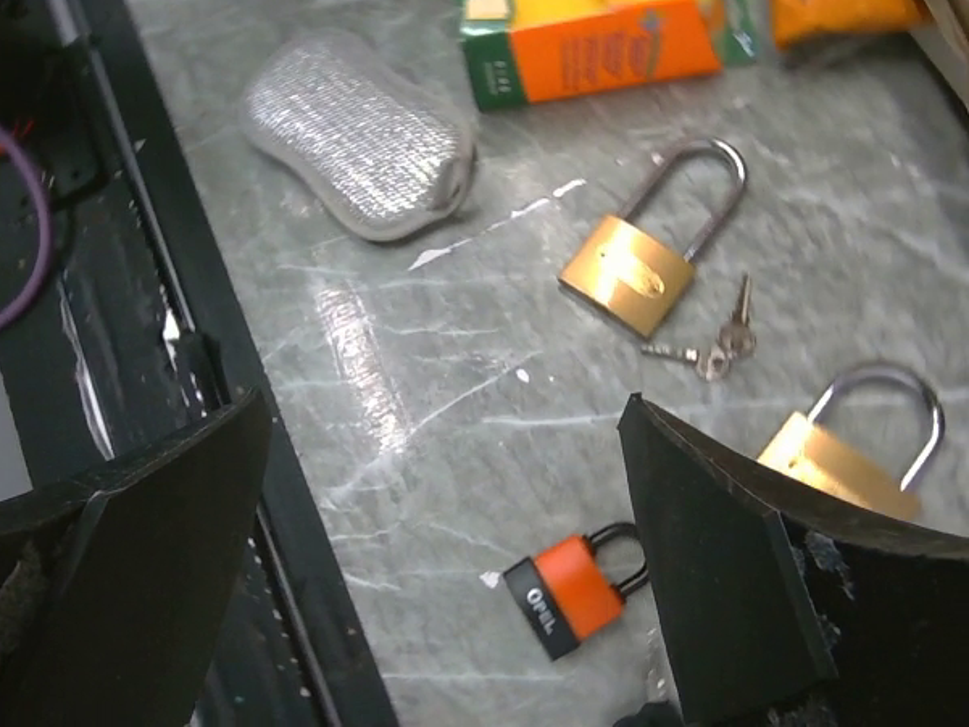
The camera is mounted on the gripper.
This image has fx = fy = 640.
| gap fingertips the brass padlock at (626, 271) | 8.1 inches |
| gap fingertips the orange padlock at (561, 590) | 7.3 inches |
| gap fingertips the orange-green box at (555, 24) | 9.4 inches |
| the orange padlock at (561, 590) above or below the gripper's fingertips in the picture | below |
